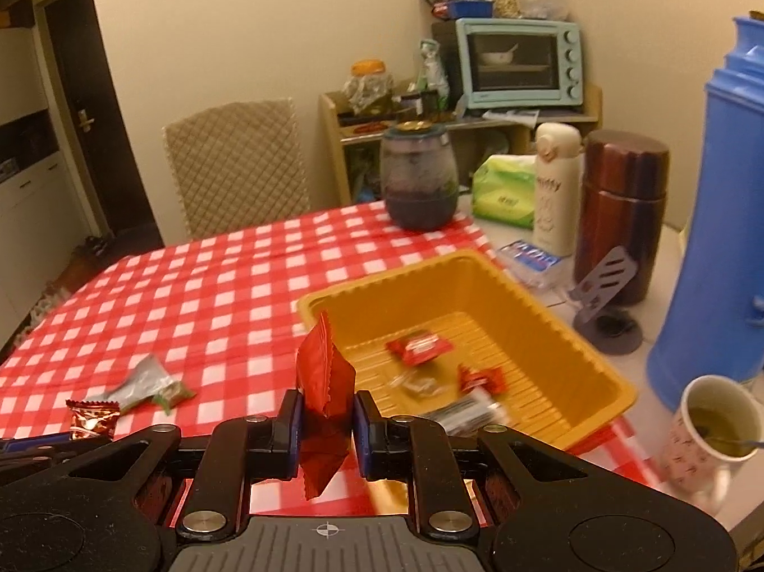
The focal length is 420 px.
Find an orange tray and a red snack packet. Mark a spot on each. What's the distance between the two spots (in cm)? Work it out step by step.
Orange tray: pixel (566, 391), depth: about 31.8 cm
Red snack packet: pixel (326, 378), depth: about 11.9 cm
Gap across the image: about 21.8 cm
Depth gap = 31.8 - 11.9 = 19.9 cm
Distance = sqrt(gap across the image^2 + depth gap^2) = sqrt(21.8^2 + 19.9^2) = 29.5 cm
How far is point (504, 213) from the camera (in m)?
0.634
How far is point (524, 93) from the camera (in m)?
1.108
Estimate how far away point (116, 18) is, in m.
1.133
